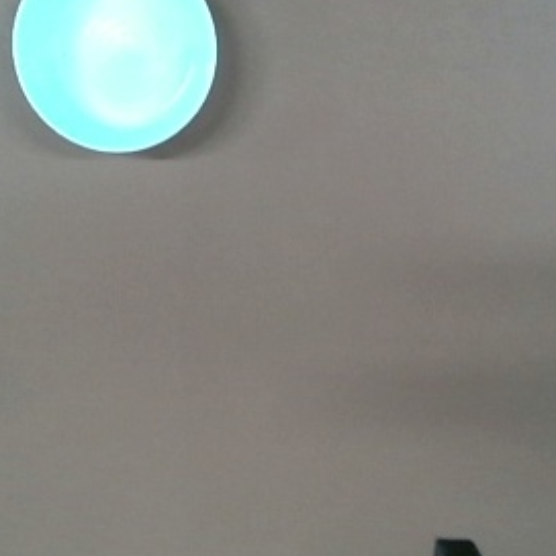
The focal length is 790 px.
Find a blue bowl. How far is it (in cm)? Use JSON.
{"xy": [115, 50], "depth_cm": 49.9}
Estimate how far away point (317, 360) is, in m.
0.544
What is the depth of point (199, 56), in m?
0.486
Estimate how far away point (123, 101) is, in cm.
50.5
